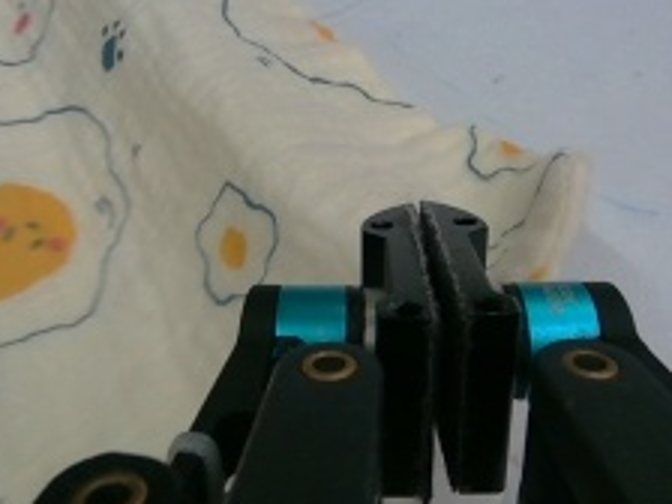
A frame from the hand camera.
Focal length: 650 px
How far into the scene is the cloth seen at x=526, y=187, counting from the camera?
I'd estimate 6.8 inches.
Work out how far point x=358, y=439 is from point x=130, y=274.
roughly 4.9 inches
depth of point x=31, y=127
Maybe 8.2 inches.
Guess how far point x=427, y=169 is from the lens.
The depth is 7.0 inches.
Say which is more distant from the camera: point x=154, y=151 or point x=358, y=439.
Point x=154, y=151 is farther.
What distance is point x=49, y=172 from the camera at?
That's 7.7 inches.
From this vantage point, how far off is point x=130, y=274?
About 6.8 inches from the camera.
